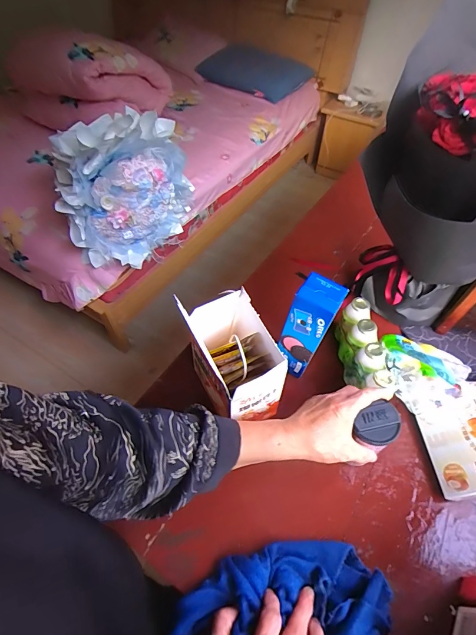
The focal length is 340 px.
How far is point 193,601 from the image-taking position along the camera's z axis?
37.7 cm

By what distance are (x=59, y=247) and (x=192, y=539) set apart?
118.1 cm

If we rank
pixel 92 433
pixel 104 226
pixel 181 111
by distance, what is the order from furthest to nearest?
pixel 181 111
pixel 104 226
pixel 92 433

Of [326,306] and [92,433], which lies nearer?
[92,433]

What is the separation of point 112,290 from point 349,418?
114.9cm

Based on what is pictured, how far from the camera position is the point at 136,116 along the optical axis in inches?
43.42

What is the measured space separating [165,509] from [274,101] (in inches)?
97.70

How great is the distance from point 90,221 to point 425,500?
113.1 cm

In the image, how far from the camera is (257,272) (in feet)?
2.343

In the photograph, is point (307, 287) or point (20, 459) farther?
point (307, 287)

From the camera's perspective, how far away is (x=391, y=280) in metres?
0.587

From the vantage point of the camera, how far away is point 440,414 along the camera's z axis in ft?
1.582

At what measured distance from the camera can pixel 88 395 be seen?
0.337 metres

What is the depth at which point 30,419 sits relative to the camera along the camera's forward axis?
258mm

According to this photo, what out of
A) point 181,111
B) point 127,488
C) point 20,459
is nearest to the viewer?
point 20,459

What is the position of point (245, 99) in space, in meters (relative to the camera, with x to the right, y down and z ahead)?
(0.050, -1.375, 2.149)

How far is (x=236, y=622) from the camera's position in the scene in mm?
354

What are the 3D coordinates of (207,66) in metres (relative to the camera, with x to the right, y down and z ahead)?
(-0.206, -1.675, 2.273)

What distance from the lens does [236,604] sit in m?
0.371

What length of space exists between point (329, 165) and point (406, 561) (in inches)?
104.33

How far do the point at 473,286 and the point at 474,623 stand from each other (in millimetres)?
429

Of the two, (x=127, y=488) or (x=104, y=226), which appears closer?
(x=127, y=488)

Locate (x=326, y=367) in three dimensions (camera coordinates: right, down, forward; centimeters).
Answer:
(17.0, 9.6, 65.5)
